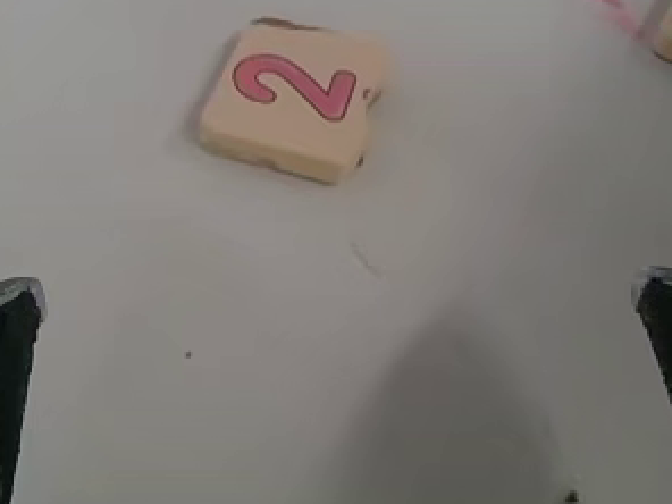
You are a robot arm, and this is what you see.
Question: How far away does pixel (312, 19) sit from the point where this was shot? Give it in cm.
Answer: It's roughly 18.2 centimetres from the lens.

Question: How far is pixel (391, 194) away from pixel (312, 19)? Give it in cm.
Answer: They're about 5.0 centimetres apart.

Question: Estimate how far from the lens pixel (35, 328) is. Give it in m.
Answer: Approximately 0.096 metres.

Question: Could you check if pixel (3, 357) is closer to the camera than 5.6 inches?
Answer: yes

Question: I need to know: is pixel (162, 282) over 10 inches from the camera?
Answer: no

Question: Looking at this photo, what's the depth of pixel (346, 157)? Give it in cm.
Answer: It's 15.0 centimetres away.

